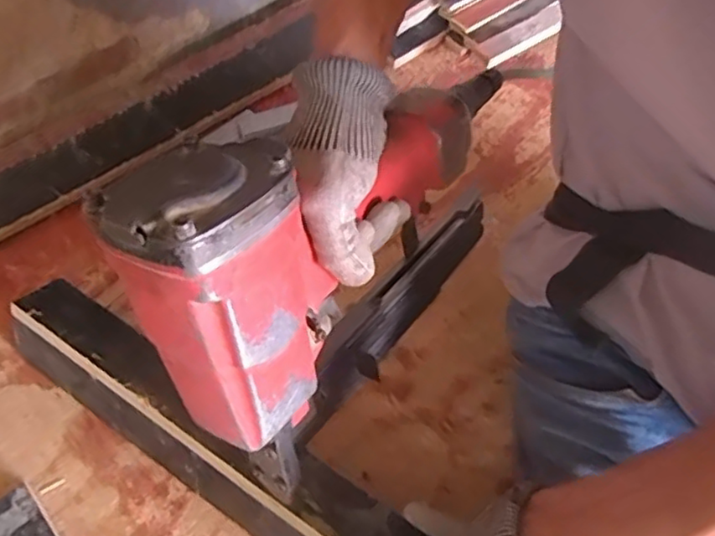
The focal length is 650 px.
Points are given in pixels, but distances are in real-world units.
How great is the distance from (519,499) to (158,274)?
23.1 centimetres

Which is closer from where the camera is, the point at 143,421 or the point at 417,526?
the point at 417,526

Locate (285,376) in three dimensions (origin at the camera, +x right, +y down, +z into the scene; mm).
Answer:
(-37, 56, 333)

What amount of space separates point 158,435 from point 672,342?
0.352 meters

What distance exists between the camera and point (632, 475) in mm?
331

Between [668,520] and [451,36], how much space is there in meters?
0.631

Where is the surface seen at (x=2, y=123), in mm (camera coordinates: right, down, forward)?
(-396, -162, 722)

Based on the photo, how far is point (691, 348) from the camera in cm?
37.2

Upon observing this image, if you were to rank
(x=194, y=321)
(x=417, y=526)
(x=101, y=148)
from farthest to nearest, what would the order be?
(x=101, y=148)
(x=417, y=526)
(x=194, y=321)

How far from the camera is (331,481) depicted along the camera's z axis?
45.9 cm

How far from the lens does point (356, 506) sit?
0.448 m

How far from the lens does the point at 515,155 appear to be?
69.9 centimetres

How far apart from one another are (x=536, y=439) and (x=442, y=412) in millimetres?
113

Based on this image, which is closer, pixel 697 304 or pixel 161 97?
pixel 697 304

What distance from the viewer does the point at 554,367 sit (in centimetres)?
43.6

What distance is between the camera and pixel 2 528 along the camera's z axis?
1.507 ft

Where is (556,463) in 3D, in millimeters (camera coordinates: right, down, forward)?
(130, 128, 422)

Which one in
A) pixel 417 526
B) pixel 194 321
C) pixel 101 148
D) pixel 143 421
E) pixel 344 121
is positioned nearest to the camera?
pixel 194 321

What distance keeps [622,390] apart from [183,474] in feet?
1.036

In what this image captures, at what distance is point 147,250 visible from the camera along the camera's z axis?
26.2 cm

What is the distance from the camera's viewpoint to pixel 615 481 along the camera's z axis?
334mm

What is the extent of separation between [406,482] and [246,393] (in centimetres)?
22.9

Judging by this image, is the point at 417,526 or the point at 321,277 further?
the point at 417,526
